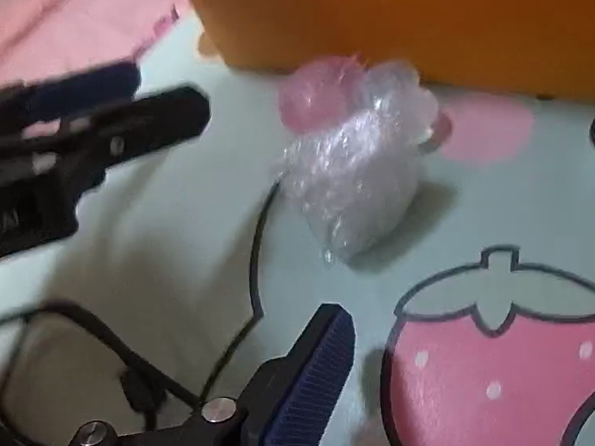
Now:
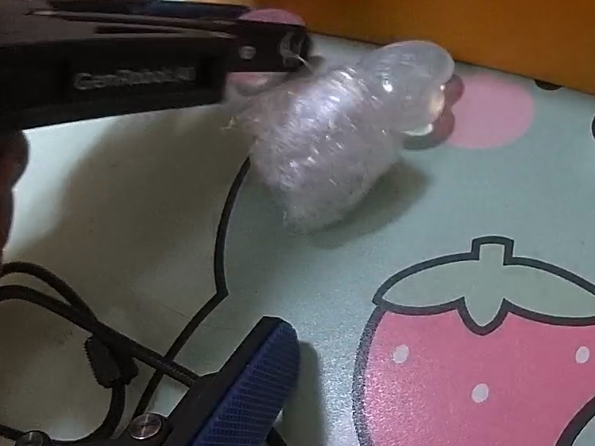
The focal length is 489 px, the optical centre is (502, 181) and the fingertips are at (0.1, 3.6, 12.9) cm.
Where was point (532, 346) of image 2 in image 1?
[539, 345]
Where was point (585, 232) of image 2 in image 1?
[586, 235]
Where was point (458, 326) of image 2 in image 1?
[472, 330]
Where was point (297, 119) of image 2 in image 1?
[317, 164]
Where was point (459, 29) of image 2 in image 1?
[455, 56]
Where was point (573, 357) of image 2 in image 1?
[577, 353]
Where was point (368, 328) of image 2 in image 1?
[391, 337]
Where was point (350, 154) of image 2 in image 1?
[367, 183]
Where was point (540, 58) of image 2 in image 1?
[535, 74]
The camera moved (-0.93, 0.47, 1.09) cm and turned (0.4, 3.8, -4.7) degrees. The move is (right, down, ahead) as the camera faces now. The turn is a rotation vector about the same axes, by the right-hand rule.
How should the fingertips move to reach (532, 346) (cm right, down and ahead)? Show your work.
In image 1: (539, 345)
Lens distortion: small
With the camera's turn undone = (539, 345) rotated by (-0.4, -3.8, 4.7) degrees = (493, 350)
Shift in x = 493 - 532 = -39 px
Pixels from centre = 493 - 502 = -9 px
Depth = (focal length * move right - pixels from centre * move ahead) / shift = (489 * (-0.93) - (-9) * 1.09) / (-39) = (-454.77 - (-9.81)) / (-39) = -444.96 / (-39) = 11.4 cm
Right of the camera: about 0.7 cm
Down from the camera: about 4.0 cm
From the fingertips = (right, down, depth) - fingertips = (0.7, 4.0, 11.4) - (0.1, 3.6, 12.9) = (0.6, 0.4, -1.5) cm
Is that point where the fingertips would close? yes
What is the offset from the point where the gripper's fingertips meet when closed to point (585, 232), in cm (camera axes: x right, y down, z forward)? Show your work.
In image 1: (586, 235)
Lens distortion: small
With the camera's turn undone = (586, 235) rotated by (-0.4, -3.8, 4.7) degrees = (548, 243)
Shift in x = 548 - 585 = -37 px
Pixels from centre = 548 - 502 = 46 px
Depth = (focal length * move right - pixels from centre * move ahead) / shift = (489 * (-0.93) - 46 * 1.09) / (-37) = (-454.77 - 50.14) / (-37) = -504.91 / (-37) = 13.6 cm
Right of the camera = (x - centre x) * depth / focal length = (585 - 502) * 13.6 / 489 = 2.3 cm
Down from the camera = (y - centre y) * depth / focal length = (232 - 181) * 13.6 / 489 = 1.4 cm
From the fingertips = (right, down, depth) - fingertips = (2.3, 1.4, 13.6) - (0.1, 3.6, 12.9) = (2.2, -2.2, 0.7) cm
Is that point where the fingertips would close? no
